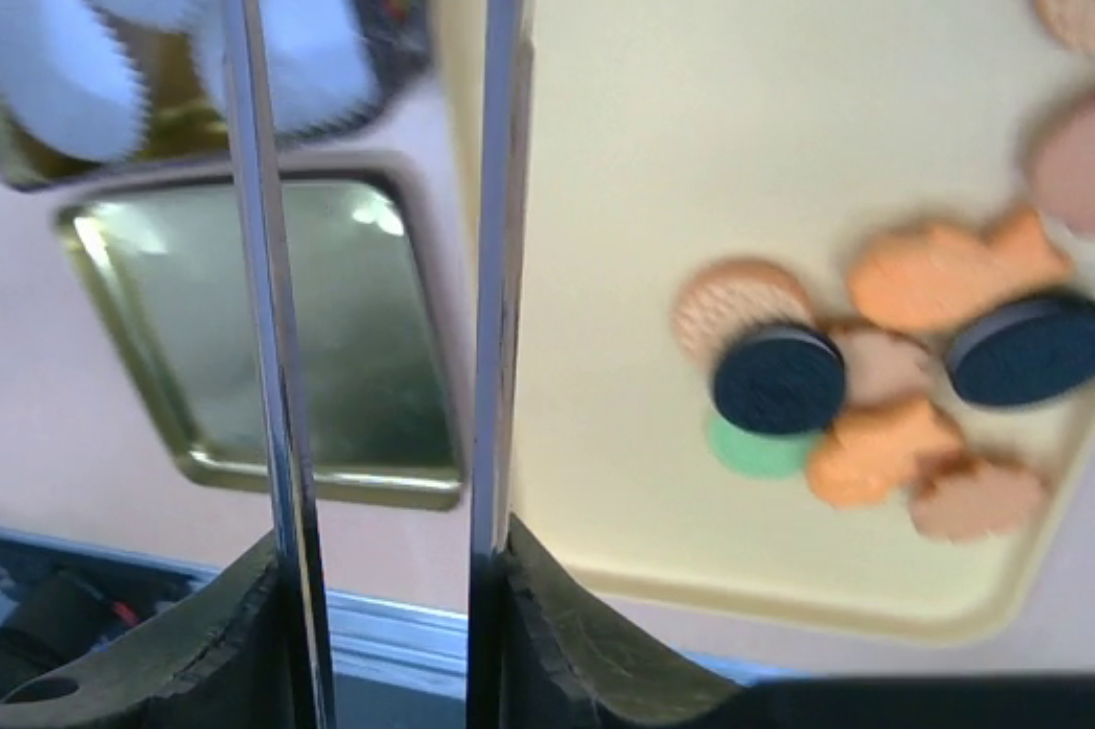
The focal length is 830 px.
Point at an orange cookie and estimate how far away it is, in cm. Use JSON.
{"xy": [740, 293], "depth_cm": 29.1}
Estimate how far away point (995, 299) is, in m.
0.262
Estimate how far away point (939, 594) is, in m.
0.360
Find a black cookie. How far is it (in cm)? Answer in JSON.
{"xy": [782, 374], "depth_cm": 28.9}
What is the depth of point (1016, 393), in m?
0.274
